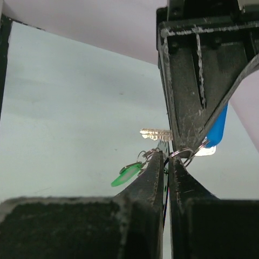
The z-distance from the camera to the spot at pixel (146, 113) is 58.6 cm.
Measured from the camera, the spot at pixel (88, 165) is 42.8 cm away.
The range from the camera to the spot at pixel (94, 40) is 73.0 cm.
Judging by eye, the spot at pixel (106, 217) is 3.4 cm from the camera.
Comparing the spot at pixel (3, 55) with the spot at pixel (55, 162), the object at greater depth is the spot at pixel (3, 55).
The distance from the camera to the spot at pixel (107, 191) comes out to 41.1 cm.
